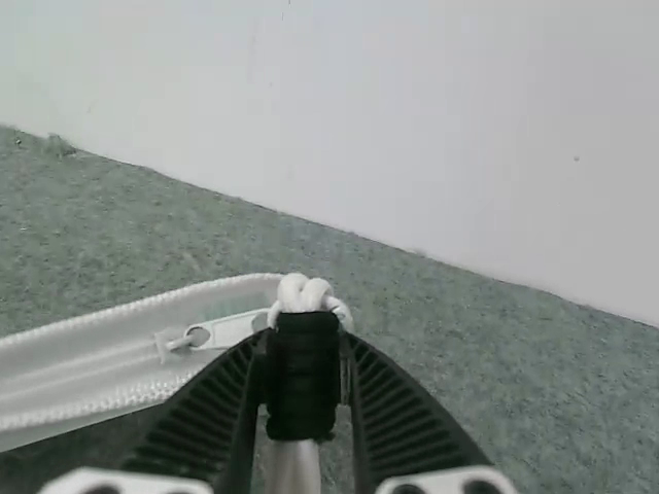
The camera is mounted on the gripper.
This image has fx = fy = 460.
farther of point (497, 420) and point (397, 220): point (397, 220)
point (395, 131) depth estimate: 42.0 centimeters
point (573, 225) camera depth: 41.7 centimeters
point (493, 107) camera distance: 38.4 centimeters
